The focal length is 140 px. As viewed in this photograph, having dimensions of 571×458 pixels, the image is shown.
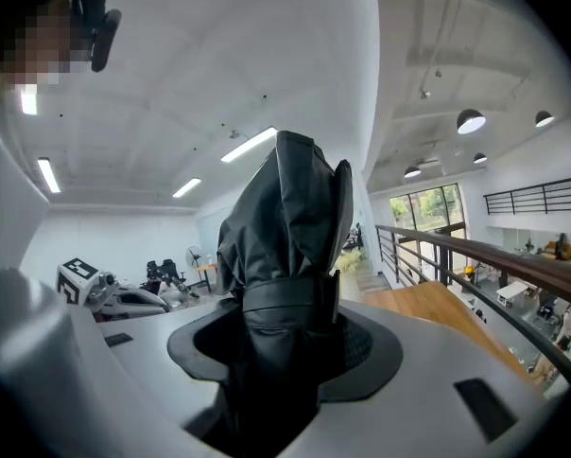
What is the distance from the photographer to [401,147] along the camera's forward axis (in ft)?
12.673

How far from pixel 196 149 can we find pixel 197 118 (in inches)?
36.24

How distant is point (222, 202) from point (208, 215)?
32.32 inches

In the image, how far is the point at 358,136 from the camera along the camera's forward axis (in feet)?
7.441

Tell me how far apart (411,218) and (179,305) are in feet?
27.946

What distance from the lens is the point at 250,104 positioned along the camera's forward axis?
2.116 m

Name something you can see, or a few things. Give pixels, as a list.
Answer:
- umbrella (285, 204)

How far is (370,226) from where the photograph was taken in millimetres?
2714

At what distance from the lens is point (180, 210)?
14.353 feet

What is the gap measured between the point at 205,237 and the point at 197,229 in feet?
2.133

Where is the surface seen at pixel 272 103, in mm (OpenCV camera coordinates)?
(-259, -2349, 2174)

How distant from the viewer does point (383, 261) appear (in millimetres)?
2750

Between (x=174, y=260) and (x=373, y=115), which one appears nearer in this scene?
(x=373, y=115)

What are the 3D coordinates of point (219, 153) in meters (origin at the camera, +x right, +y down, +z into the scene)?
(-1.696, -1.914, 3.257)

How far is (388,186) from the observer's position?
16.159 ft

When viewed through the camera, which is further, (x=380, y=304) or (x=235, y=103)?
(x=235, y=103)

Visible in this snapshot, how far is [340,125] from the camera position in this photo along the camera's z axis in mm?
2746

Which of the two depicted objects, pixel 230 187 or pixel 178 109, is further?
pixel 230 187
